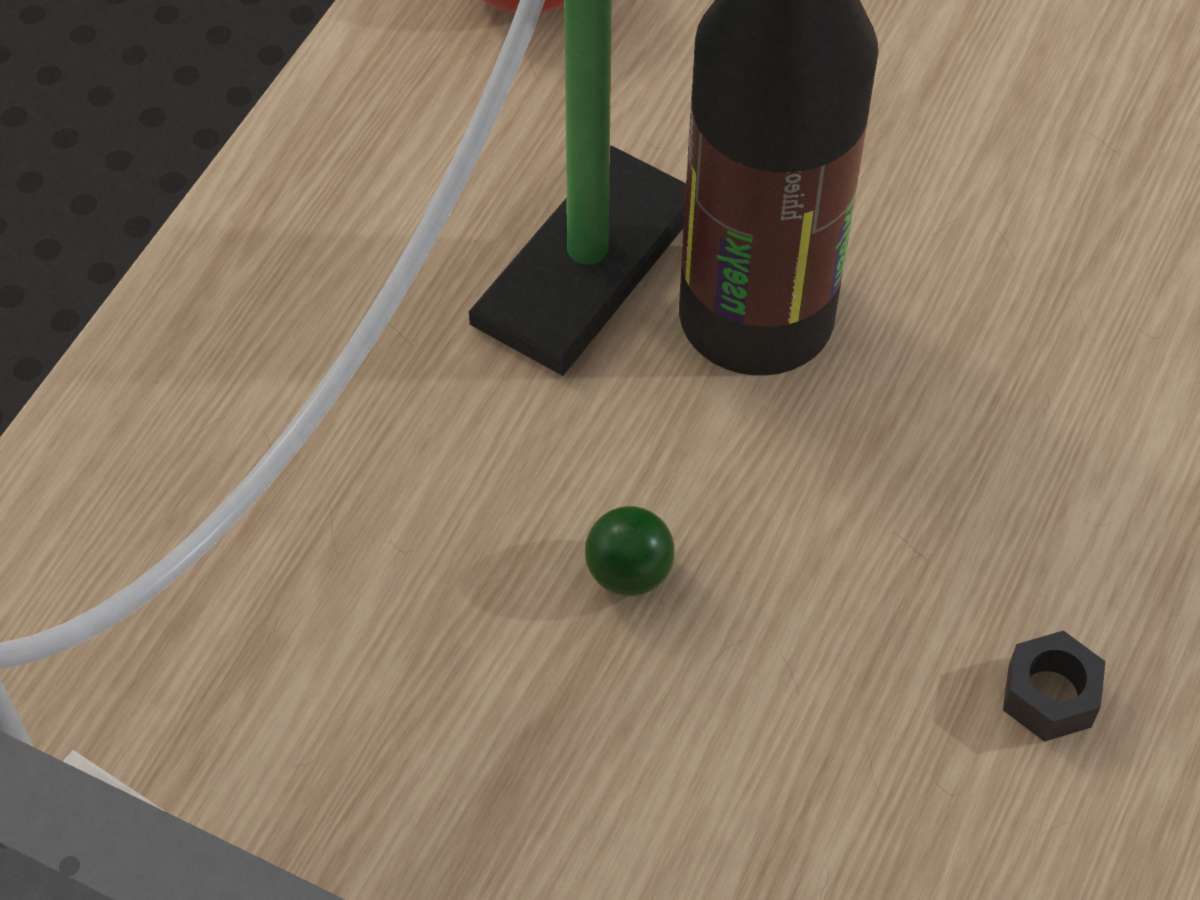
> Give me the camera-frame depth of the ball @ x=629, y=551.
~95.0 cm.
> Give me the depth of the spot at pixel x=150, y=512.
~100.2 cm.
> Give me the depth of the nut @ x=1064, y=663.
~95.2 cm.
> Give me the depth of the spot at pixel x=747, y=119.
~89.6 cm.
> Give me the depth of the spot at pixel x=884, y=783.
~93.2 cm.
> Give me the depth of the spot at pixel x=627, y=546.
~95.0 cm.
